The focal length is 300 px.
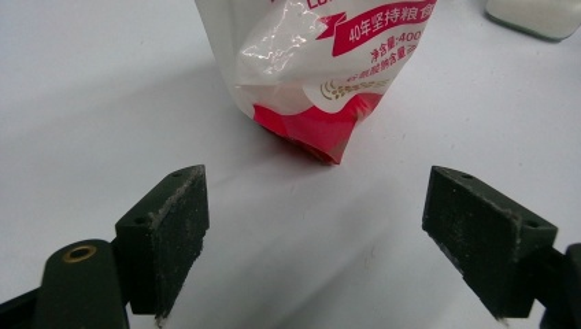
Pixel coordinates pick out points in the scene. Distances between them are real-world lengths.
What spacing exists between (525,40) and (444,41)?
0.08 meters

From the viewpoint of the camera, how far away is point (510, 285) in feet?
0.22

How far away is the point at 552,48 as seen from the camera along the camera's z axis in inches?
10.00

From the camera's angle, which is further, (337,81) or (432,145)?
(432,145)

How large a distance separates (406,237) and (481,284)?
0.235 feet

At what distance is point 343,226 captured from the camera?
14.7 centimetres

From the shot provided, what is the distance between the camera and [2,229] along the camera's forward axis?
0.440ft

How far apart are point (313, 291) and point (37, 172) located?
150 mm

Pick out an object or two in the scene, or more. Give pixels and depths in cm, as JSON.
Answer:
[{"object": "crumpled red-and-white food bag", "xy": [322, 76], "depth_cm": 11.0}]

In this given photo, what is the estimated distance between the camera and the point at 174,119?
0.581 ft

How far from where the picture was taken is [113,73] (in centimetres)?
19.7

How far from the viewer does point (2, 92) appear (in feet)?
0.59

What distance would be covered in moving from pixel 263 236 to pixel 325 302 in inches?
1.57

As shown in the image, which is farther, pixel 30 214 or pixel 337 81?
pixel 30 214

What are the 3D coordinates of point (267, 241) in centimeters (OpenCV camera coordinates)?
(-1.1, 3.6, 14.0)

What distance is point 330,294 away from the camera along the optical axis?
0.13 metres

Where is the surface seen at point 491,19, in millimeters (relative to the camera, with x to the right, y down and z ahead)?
(185, -134, 272)

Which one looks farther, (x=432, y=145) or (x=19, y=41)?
(x=19, y=41)
